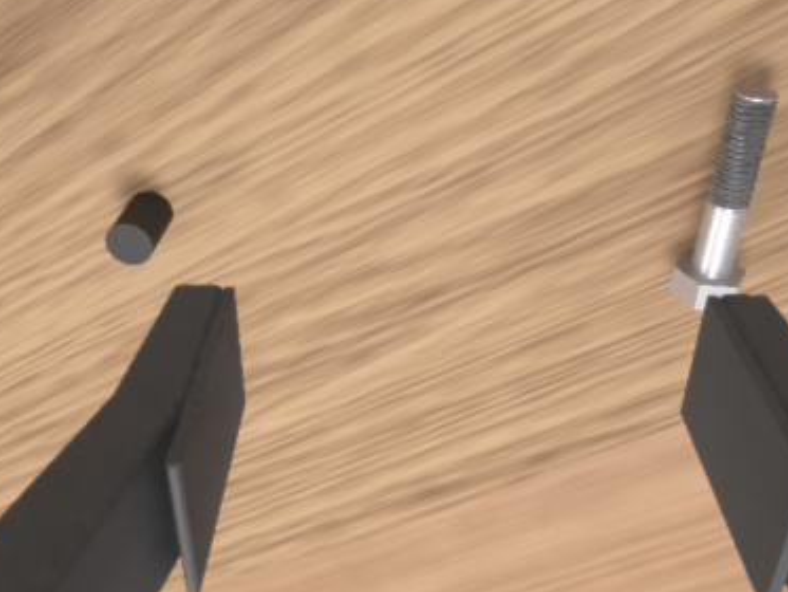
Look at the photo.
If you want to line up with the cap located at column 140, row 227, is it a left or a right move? left
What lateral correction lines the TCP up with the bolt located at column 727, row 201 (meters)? right by 0.084 m
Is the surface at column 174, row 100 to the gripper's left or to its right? left
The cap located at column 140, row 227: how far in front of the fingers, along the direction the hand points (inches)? 4.8 in
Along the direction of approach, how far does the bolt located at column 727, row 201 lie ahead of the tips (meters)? 0.118 m
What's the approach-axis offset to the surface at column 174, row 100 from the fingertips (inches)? 5.6 in
